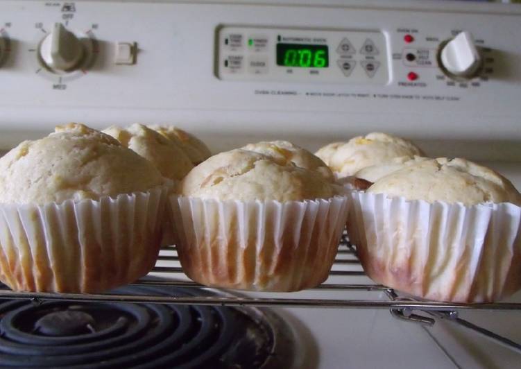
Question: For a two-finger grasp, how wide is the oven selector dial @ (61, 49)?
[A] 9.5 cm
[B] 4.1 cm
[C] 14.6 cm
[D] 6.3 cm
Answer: B

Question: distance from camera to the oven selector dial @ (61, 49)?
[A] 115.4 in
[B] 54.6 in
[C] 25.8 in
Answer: C

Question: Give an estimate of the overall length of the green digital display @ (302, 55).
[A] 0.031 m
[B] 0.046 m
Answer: B

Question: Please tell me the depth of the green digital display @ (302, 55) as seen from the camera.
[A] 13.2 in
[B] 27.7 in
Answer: B

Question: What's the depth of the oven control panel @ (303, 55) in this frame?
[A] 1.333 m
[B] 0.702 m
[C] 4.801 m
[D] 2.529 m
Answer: B

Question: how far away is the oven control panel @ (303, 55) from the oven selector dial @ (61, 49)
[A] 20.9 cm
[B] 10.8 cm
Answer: A

